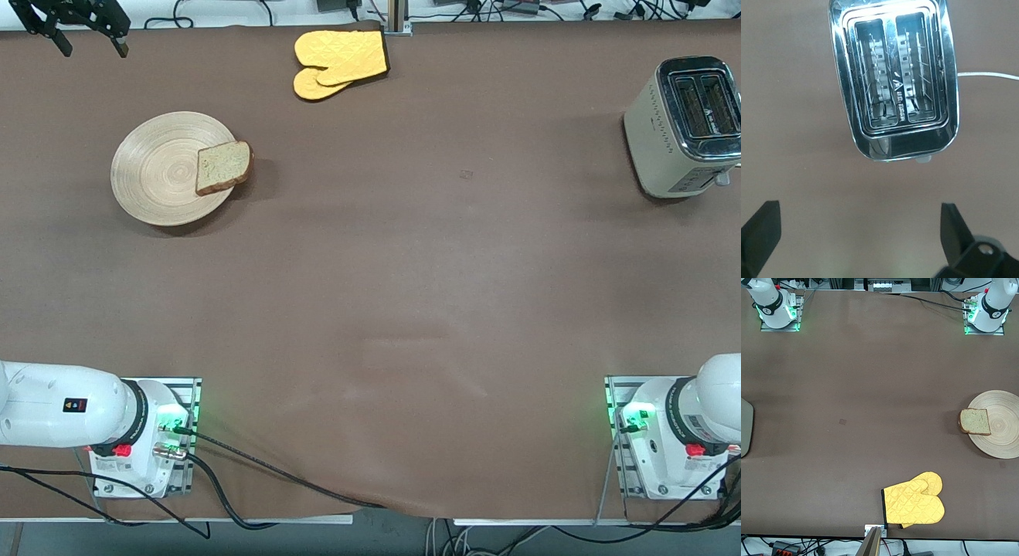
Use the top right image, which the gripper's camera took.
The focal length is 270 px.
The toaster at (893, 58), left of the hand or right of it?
Right.
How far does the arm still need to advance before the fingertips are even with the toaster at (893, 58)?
8.1 in.
